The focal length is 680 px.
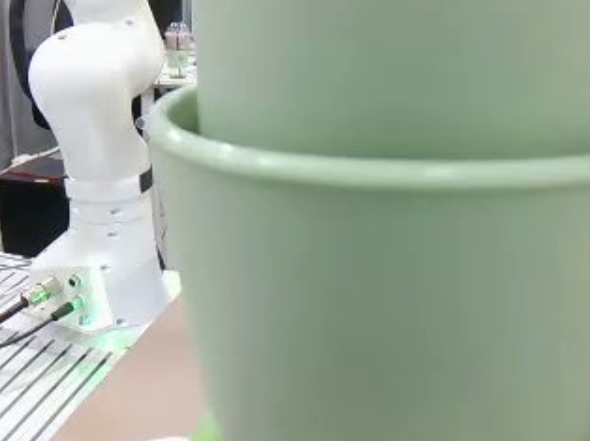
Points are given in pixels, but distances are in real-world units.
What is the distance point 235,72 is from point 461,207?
0.091 feet

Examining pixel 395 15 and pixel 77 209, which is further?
pixel 77 209

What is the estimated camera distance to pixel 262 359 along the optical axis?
0.251 feet

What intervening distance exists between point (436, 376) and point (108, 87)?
756 mm

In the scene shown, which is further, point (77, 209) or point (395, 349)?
point (77, 209)

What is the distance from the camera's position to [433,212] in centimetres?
6.1

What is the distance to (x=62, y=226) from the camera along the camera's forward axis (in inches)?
85.29

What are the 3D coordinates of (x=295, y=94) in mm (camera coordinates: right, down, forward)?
(0, -13, 67)

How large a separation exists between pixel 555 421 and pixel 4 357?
86.7 cm

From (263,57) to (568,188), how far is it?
0.107 feet

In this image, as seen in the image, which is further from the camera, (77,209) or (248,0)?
(77,209)

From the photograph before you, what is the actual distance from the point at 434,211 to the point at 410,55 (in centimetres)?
1.5

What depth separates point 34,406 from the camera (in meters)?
0.73

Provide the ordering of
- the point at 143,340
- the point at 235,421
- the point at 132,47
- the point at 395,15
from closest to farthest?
the point at 395,15, the point at 235,421, the point at 143,340, the point at 132,47

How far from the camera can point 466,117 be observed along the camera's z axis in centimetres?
6.2

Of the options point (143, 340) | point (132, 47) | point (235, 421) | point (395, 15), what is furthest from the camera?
point (132, 47)

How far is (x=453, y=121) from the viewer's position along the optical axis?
0.06 metres

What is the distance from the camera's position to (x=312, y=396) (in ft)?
0.25

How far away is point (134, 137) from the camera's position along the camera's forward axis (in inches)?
33.14

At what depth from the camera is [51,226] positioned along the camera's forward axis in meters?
2.18

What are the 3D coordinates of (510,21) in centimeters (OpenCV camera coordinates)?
(2.0, -1.8, 5.8)

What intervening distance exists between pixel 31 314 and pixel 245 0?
2.899 feet

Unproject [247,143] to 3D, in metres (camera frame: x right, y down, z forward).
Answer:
(-0.005, -0.008, 0.072)
